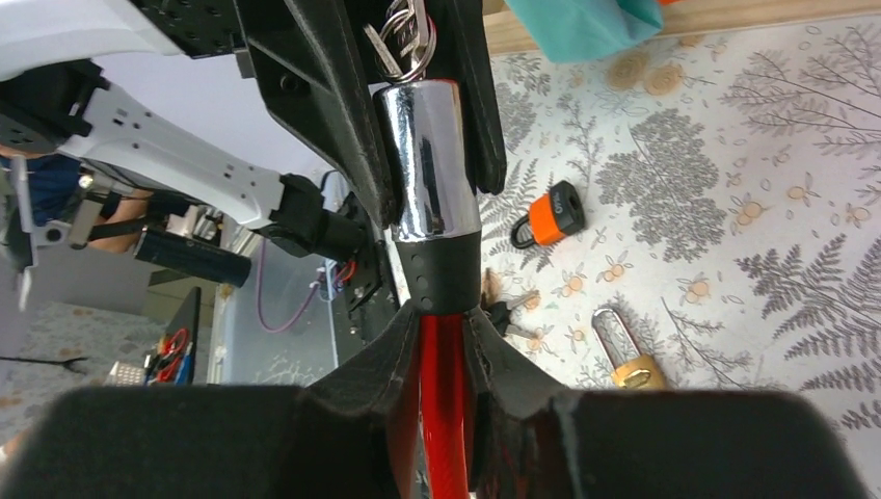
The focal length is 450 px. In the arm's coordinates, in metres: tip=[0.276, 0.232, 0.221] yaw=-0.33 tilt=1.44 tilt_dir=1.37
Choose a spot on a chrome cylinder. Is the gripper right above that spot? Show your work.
Chrome cylinder: at (420, 104)
Going straight down, the gripper lands at: (688, 400)
Gap right in the image: about 0.042 m (as if seen from straight overhead; perspective puts the point's pixel left of the landing spot)
Gap up in the image: about 0.027 m
Image right, in the arm's axes = (cos(yaw), sin(yaw)) = (cos(-0.33), sin(-0.33)) = (0.946, -0.324)
Image up, in the arm's axes = (-sin(yaw), cos(yaw)) = (0.324, 0.946)
Move = gap right * image right + gap up * image up = 0.042 * (0.946, -0.324) + 0.027 * (0.324, 0.946) = (0.048, 0.012) m
Target = tip + move = (0.276, 0.232) + (0.048, 0.012) = (0.324, 0.244) m
Length of the move = sqrt(0.048^2 + 0.012^2) = 0.049 m
Lined up (within 0.02 m)? 0.049 >= 0.02, so no
